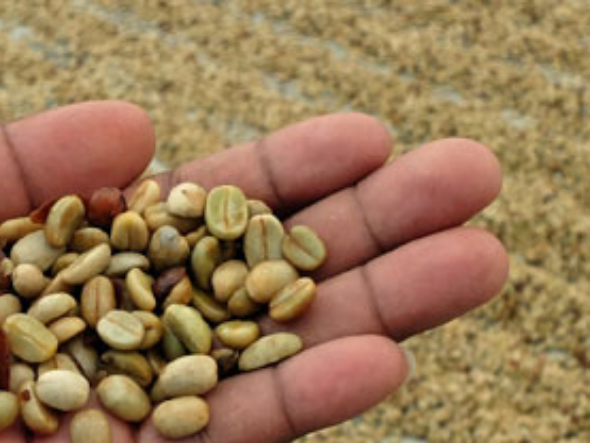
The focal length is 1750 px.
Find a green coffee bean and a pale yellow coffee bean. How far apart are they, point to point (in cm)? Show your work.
Green coffee bean: at (182, 416), depth ≈ 37.0 cm
Pale yellow coffee bean: at (269, 350), depth ≈ 38.1 cm
Gap in the image plane ≈ 2.4 cm
Depth gap = 38.1 - 37.0 = 1.1 cm
Straight-line distance = √(gap in the image plane² + depth gap²) = √(2.4² + 1.1²) = 2.6 cm
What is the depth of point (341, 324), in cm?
38.7
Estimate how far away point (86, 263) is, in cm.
40.3
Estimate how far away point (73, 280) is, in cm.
40.4
